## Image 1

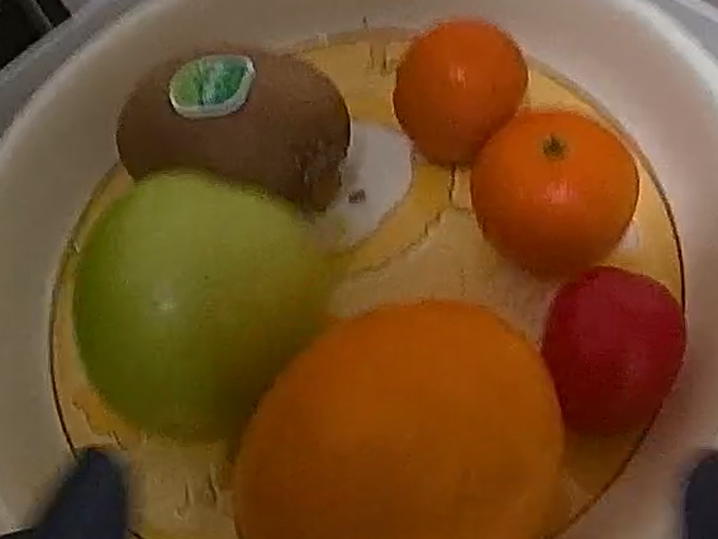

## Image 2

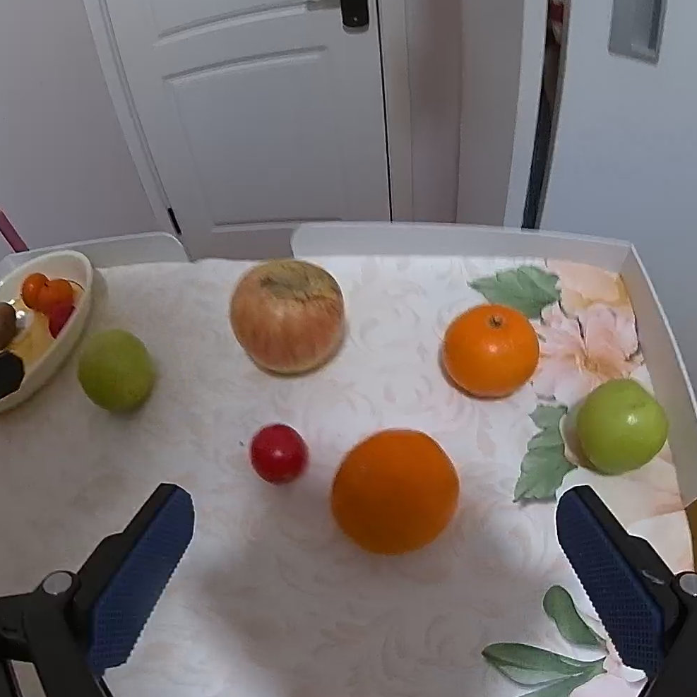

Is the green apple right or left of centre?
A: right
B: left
A

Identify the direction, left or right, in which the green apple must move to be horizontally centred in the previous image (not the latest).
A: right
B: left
A

